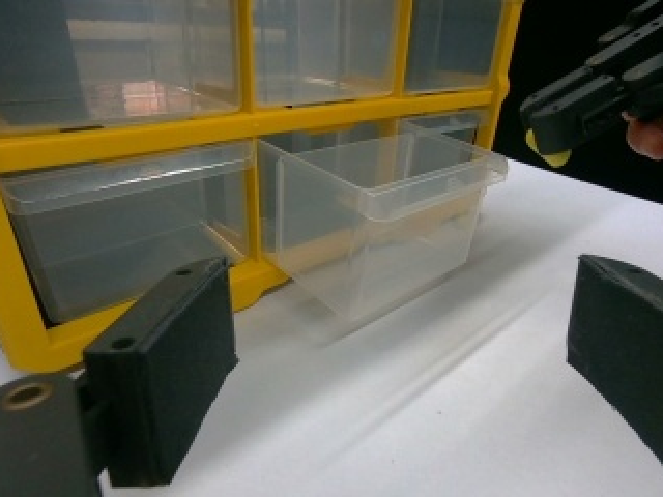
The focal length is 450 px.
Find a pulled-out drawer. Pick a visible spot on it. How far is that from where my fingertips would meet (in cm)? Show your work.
Where the fingertips would meet: at (405, 278), depth ~ 11.4 cm
Pulled-out drawer: at (384, 220), depth ~ 21.1 cm
Ahead = object depth - fingertip depth = 21.1 - 11.4 = 9.7 cm
Right of the fingertips ~ -0.1 cm
Down from the fingertips ~ -2.1 cm
Distance = sqrt(ahead**2 + right**2 + down**2) = sqrt(9.7**2 + (-0.1)**2 + (-2.1)**2) = 9.9 cm
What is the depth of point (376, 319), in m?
0.29
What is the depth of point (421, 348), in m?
0.27
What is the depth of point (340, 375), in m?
0.25
